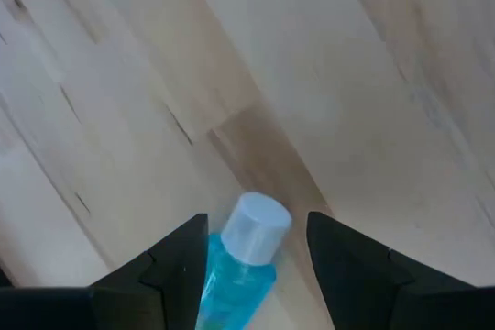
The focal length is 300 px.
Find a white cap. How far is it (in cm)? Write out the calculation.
Position in the image: (255, 225)
Edge pixels: (240, 260), (272, 198)
Apparent size = sqrt((272 - 240)^2 + (260 - 198)^2) = 70 px
Physical size ≈ 2.8 cm
Distance = focal length * physical size / apparent size = 300 * 2.8 / 70 = 12.0 cm
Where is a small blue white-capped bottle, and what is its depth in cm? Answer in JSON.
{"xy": [243, 247], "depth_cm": 11.5}
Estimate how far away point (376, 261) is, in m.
0.07
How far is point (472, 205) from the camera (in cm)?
10.1
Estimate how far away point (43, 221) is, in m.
0.18
